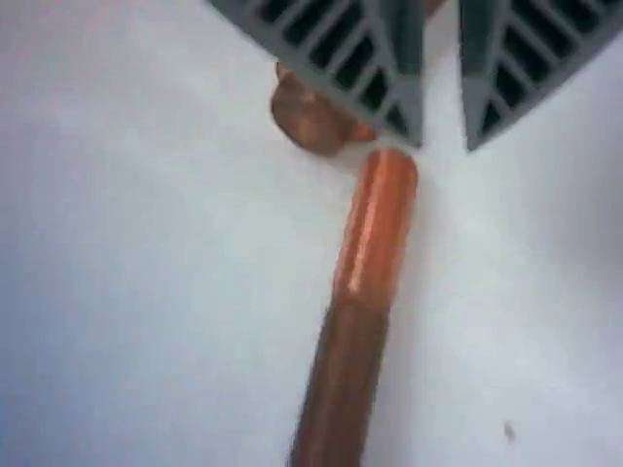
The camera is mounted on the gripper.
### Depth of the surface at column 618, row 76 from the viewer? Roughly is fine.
Depth: 14 cm.

